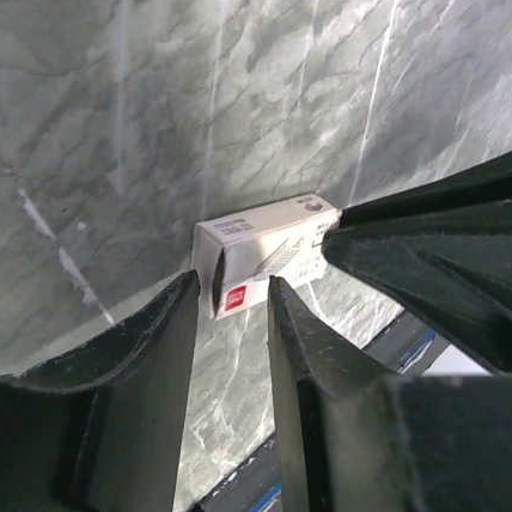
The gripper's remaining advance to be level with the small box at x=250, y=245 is 1.0 cm.
